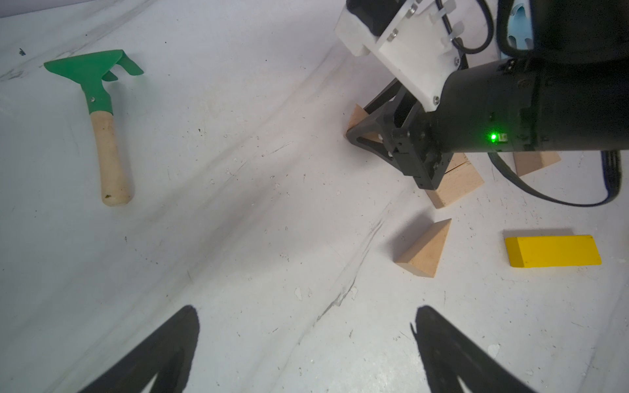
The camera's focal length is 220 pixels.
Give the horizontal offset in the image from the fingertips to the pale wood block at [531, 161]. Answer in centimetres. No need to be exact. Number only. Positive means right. 26
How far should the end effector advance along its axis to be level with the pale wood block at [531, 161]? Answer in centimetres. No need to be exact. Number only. 18
